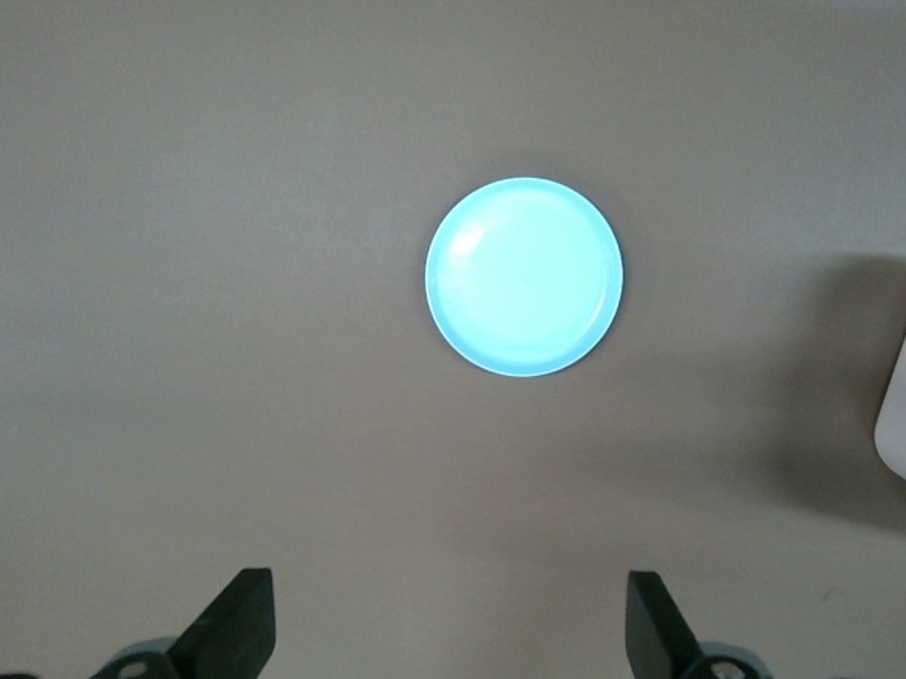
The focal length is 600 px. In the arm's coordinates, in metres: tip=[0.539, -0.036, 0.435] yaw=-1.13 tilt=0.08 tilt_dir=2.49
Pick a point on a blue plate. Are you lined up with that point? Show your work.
Blue plate: pixel (524, 266)
Going straight down, the gripper lands at: (509, 385)
Gap right in the image ≈ 0.017 m
Gap up in the image ≈ 0.116 m
Image right, in the arm's axes = (cos(yaw), sin(yaw)) = (cos(-1.13), sin(-1.13)) = (0.427, -0.904)
Image up, in the arm's axes = (-sin(yaw), cos(yaw)) = (0.904, 0.427)
Move = gap right × image right + gap up × image up = 0.017 × (0.427, -0.904) + 0.116 × (0.904, 0.427) = (0.112, 0.034) m
Target = tip + move = (0.539, -0.036) + (0.112, 0.034) = (0.651, -0.002) m
Distance to move = √(0.112² + 0.034²) = 0.117 m
Lined up (within 0.02 m)? 0.117 ≥ 0.02, so no
